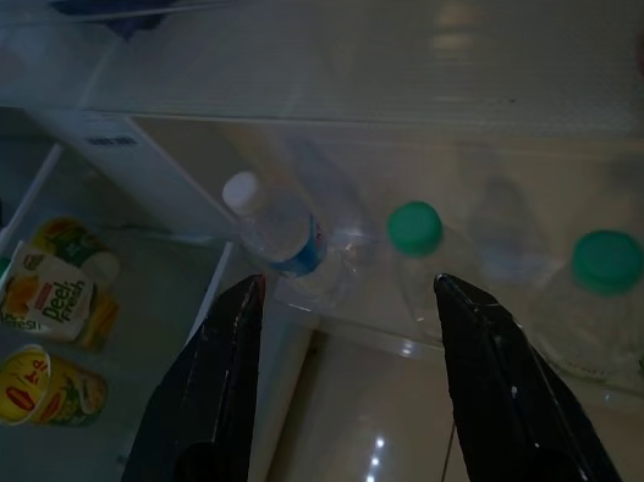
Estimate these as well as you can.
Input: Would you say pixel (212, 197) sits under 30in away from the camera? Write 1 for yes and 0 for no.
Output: 1
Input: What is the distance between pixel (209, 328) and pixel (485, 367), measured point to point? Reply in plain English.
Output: 1.9in
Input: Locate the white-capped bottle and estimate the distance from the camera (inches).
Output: (274, 227), 15.0in
